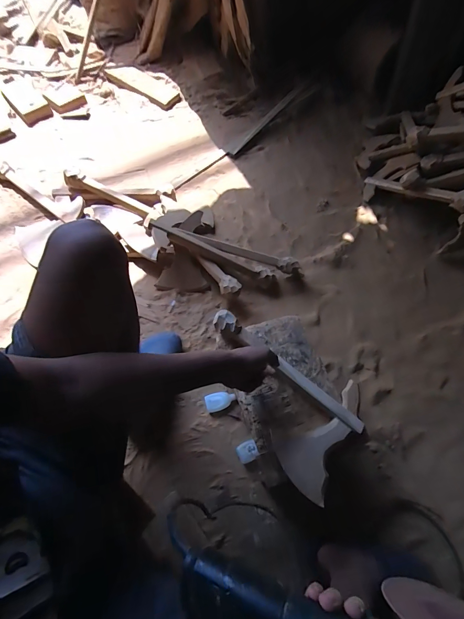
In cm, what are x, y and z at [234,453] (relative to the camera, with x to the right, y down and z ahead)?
(0.7, 35.1, 74.7)

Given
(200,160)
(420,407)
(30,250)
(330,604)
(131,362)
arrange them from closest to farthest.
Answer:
1. (330,604)
2. (131,362)
3. (420,407)
4. (30,250)
5. (200,160)

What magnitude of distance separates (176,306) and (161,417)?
310 millimetres

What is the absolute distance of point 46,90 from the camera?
122.5 cm

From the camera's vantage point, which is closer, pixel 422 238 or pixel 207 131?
pixel 422 238

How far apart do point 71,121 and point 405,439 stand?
1497 mm

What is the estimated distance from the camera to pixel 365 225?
3.604 ft

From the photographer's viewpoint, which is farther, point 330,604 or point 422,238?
point 422,238

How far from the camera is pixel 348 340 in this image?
36.02 inches

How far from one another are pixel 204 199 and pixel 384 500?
3.325ft

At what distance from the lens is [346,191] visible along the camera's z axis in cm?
120.8

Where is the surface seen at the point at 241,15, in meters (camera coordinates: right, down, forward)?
(0.036, -0.983, 1.140)

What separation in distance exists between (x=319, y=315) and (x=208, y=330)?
0.33 meters

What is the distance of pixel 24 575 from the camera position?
261 mm

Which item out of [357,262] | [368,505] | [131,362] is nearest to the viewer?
[131,362]

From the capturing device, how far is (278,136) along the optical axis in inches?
49.07

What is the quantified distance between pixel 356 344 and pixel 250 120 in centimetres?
93.3

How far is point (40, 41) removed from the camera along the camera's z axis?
1.33m

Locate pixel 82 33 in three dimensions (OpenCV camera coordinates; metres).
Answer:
(-0.583, -1.073, 1.332)

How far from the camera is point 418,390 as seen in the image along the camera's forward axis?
0.87 m

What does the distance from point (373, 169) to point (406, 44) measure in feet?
1.34

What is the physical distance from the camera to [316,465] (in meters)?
0.58

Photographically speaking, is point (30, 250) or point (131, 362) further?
point (30, 250)
